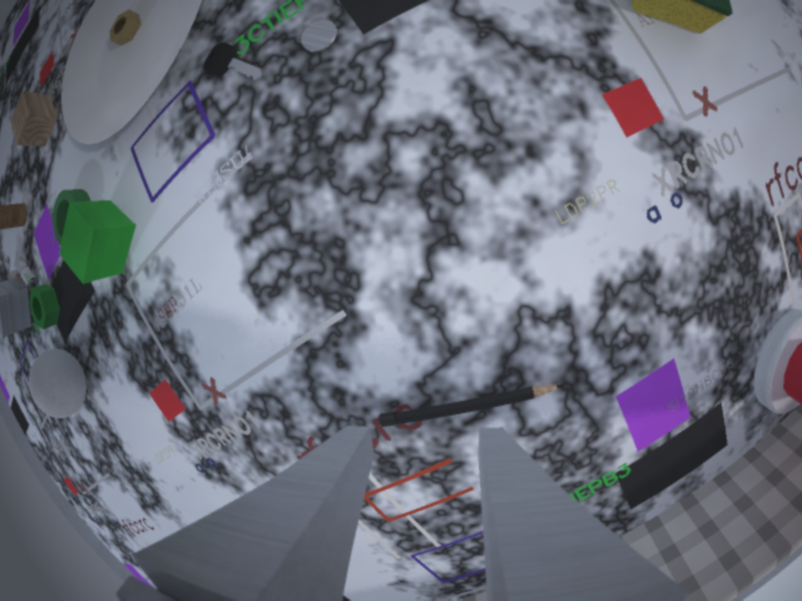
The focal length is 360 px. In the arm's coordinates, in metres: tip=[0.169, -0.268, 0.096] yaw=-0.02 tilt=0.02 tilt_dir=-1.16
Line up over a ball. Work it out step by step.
Ball: at (59, 383)
Spot straight below the gripper: (437, 334)
Gap right in the image ~ -0.336 m
Gap up in the image ~ -0.039 m
Image right, in the arm's axes = (cos(yaw), sin(yaw)) = (cos(-0.02), sin(-0.02)) = (1.000, -0.020)
Image up, in the arm's axes = (-sin(yaw), cos(yaw)) = (0.020, 1.000)
Move = gap right * image right + gap up * image up = -0.336 * (1.000, -0.020) + (-0.039) * (0.020, 1.000) = (-0.337, -0.032) m
Goal = tip + move = (0.169, -0.268) + (-0.337, -0.032) = (-0.168, -0.300) m
Distance to move = sqrt((-0.337)**2 + (-0.032)**2) = 0.339 m
Lined up to begin with (within 0.02 m)? 0.339 >= 0.02, so no
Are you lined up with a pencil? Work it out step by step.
Pencil: at (464, 406)
Spot straight below the gripper: (437, 334)
Gap right in the image ~ 0.016 m
Gap up in the image ~ -0.043 m
Image right, in the arm's axes = (cos(yaw), sin(yaw)) = (cos(-0.02), sin(-0.02)) = (1.000, -0.020)
Image up, in the arm's axes = (-sin(yaw), cos(yaw)) = (0.020, 1.000)
Move = gap right * image right + gap up * image up = 0.016 * (1.000, -0.020) + (-0.043) * (0.020, 1.000) = (0.015, -0.043) m
Goal = tip + move = (0.169, -0.268) + (0.015, -0.043) = (0.184, -0.311) m
Distance to move = sqrt(0.015**2 + (-0.043)**2) = 0.046 m
Lined up (within 0.02 m)? 0.046 >= 0.02, so no
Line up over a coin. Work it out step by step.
Coin: at (318, 35)
Spot straight below the gripper: (437, 334)
Gap right in the image ~ -0.067 m
Gap up in the image ~ 0.184 m
Image right, in the arm's axes = (cos(yaw), sin(yaw)) = (cos(-0.02), sin(-0.02)) = (1.000, -0.020)
Image up, in the arm's axes = (-sin(yaw), cos(yaw)) = (0.020, 1.000)
Move = gap right * image right + gap up * image up = -0.067 * (1.000, -0.020) + 0.184 * (0.020, 1.000) = (-0.063, 0.185) m
Goal = tip + move = (0.169, -0.268) + (-0.063, 0.185) = (0.106, -0.083) m
Distance to move = sqrt((-0.063)**2 + 0.185**2) = 0.195 m
Lined up to begin with (within 0.02 m)? 0.195 >= 0.02, so no
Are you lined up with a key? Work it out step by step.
Key: at (227, 61)
Spot straight below the gripper: (437, 334)
Gap right in the image ~ -0.132 m
Gap up in the image ~ 0.180 m
Image right, in the arm's axes = (cos(yaw), sin(yaw)) = (cos(-0.02), sin(-0.02)) = (1.000, -0.020)
Image up, in the arm's axes = (-sin(yaw), cos(yaw)) = (0.020, 1.000)
Move = gap right * image right + gap up * image up = -0.132 * (1.000, -0.020) + 0.180 * (0.020, 1.000) = (-0.128, 0.183) m
Goal = tip + move = (0.169, -0.268) + (-0.128, 0.183) = (0.041, -0.085) m
Distance to move = sqrt((-0.128)**2 + 0.183**2) = 0.223 m
Lined up (within 0.02 m)? 0.223 >= 0.02, so no
